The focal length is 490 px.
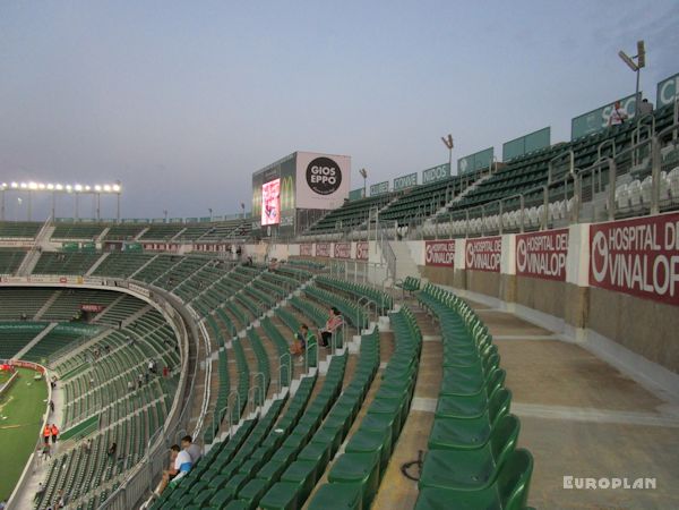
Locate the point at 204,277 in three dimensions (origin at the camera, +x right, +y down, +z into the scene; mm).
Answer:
(-7901, 1289, 28562)

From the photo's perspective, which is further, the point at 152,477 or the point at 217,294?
the point at 217,294

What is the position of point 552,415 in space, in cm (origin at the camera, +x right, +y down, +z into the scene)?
(161, 121, 368)

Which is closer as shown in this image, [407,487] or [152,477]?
[407,487]

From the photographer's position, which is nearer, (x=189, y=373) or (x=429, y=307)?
(x=429, y=307)

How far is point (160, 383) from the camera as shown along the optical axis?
17.6 metres

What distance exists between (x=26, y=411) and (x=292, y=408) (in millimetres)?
20067

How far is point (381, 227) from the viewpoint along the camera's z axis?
17.8 meters

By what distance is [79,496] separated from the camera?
1288cm

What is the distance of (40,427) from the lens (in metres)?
19.2

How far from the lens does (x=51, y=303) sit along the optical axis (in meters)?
37.0

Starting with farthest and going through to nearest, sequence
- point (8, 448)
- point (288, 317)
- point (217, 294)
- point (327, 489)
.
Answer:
point (217, 294)
point (8, 448)
point (288, 317)
point (327, 489)

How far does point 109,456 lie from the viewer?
14617mm

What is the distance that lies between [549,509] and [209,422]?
814 centimetres

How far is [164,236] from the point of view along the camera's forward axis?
168 ft

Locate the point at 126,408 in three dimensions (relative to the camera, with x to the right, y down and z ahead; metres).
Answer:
(-7.96, 5.72, 18.23)

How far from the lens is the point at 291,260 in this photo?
26.4 meters

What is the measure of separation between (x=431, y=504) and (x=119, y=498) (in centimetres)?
687

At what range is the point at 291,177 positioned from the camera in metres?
32.2

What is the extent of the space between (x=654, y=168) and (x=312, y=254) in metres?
21.2

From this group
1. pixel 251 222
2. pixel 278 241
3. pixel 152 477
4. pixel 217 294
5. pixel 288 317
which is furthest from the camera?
pixel 251 222

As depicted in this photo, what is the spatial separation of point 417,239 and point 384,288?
4.53 m

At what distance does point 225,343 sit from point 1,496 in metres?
7.37
